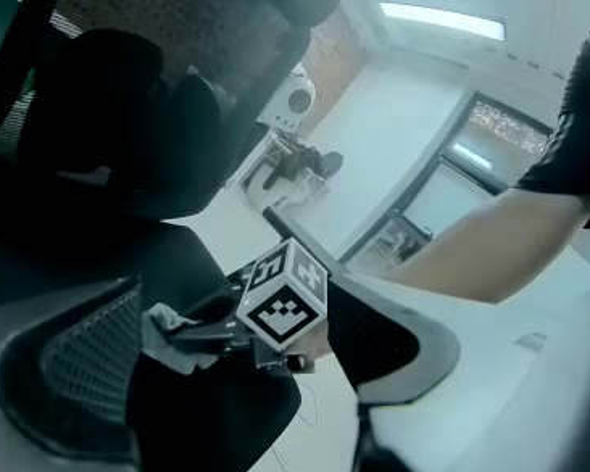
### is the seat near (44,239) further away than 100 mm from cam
yep

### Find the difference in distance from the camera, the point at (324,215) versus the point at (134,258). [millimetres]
2464

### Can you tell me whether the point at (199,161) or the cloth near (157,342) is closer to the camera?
cloth near (157,342)

